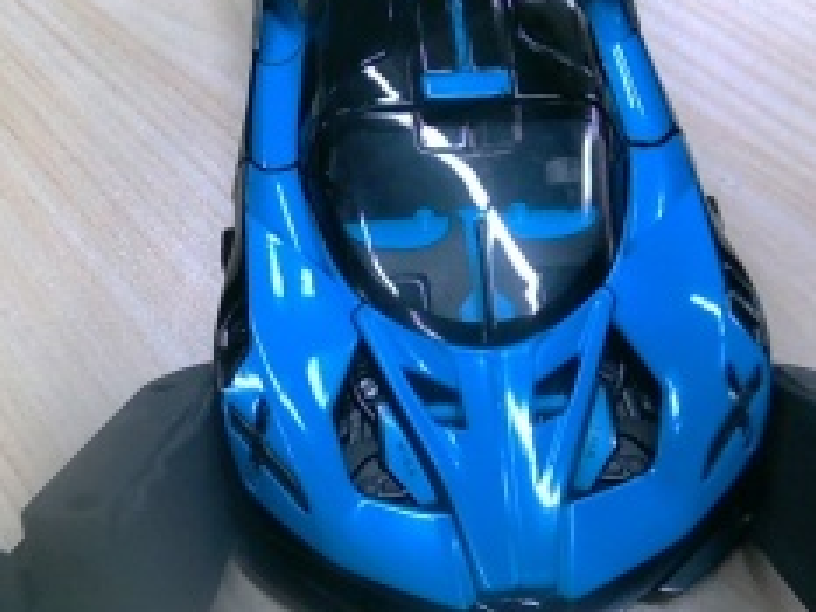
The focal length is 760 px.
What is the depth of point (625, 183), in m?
0.103
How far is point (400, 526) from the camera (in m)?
0.086
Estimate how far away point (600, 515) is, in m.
0.087
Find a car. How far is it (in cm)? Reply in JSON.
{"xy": [495, 361], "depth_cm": 9.2}
